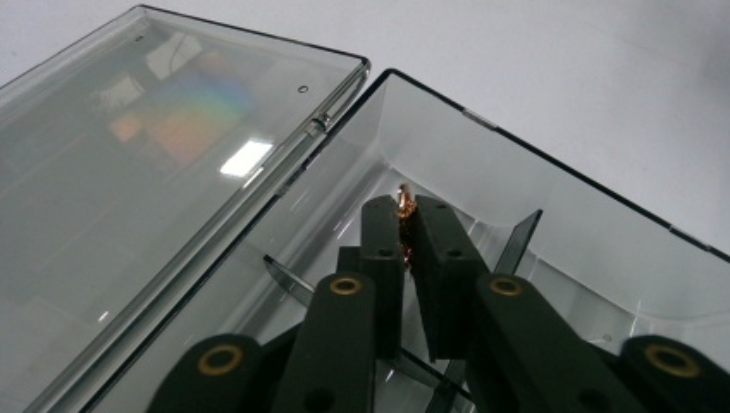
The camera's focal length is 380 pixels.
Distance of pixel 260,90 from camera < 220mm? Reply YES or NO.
YES
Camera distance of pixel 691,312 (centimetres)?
Around 11.2cm
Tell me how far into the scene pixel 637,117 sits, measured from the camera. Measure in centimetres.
Around 17.5cm
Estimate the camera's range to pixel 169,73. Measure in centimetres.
Around 15.3cm
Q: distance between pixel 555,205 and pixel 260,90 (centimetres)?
Around 11.8cm
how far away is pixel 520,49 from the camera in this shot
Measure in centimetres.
Around 18.6cm
